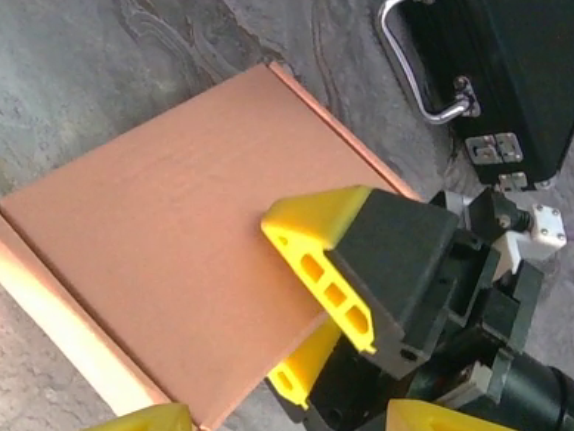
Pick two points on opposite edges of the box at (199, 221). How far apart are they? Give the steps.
True size: about 15.3 cm
Edges: (67, 354), (318, 103)
Apparent size = sqrt((318 - 67)^2 + (354 - 103)^2) = 355 px
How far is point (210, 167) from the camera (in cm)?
23.0
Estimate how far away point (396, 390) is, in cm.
21.1
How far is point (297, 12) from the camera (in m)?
0.342
